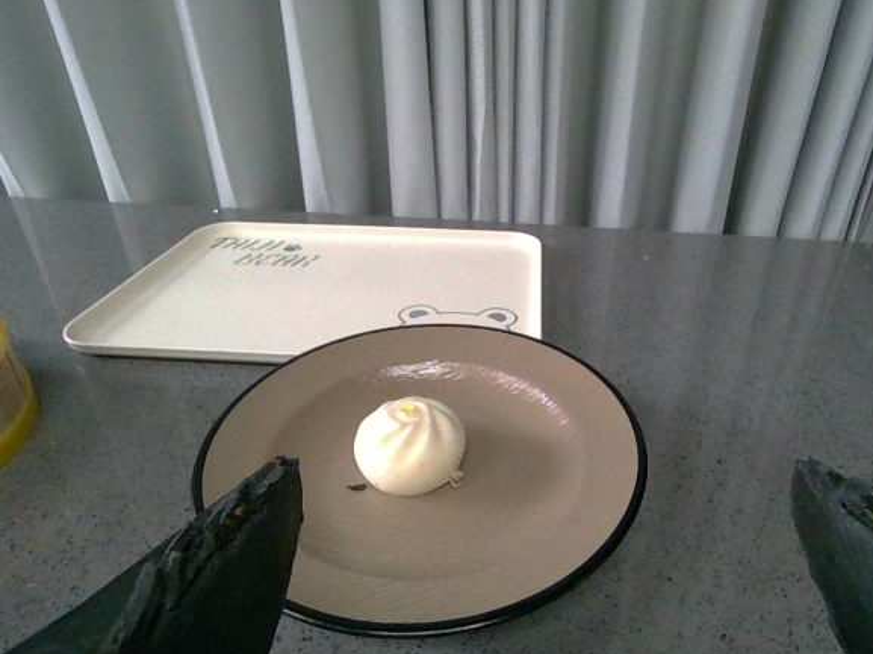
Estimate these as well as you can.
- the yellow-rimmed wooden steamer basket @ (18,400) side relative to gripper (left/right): left
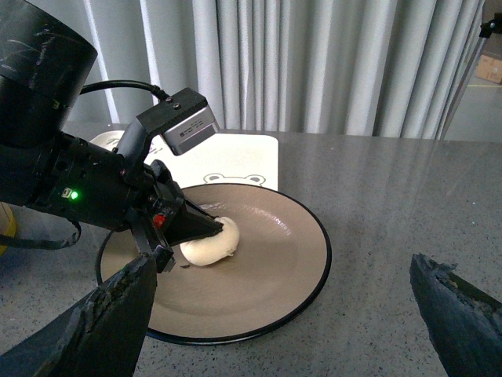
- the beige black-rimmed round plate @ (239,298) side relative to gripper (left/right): left
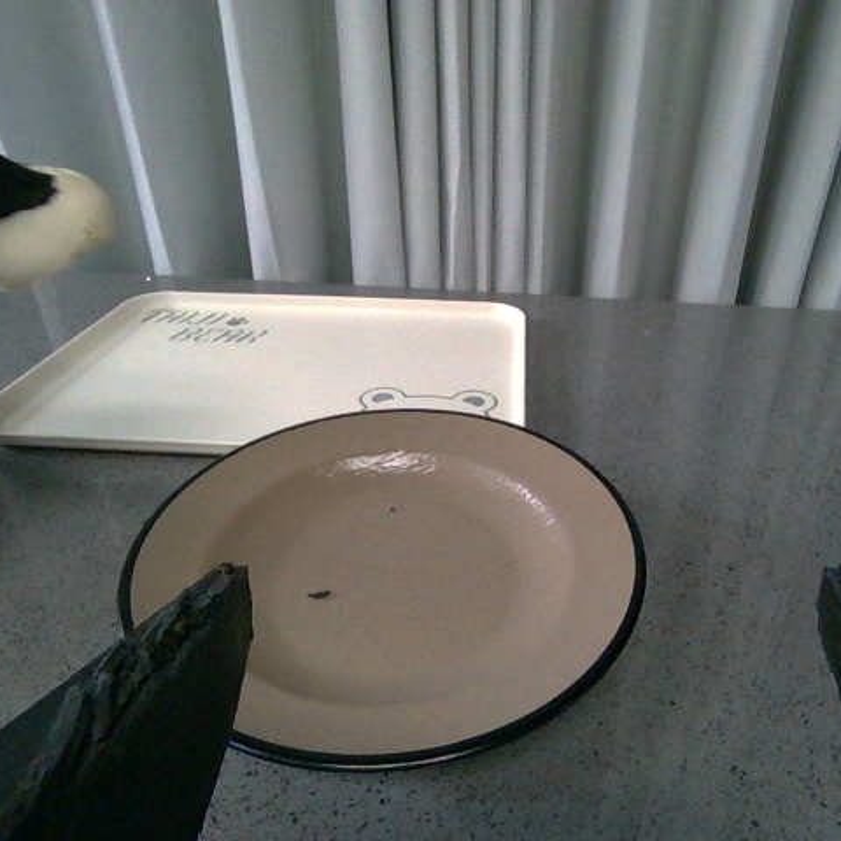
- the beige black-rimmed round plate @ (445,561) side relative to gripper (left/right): left
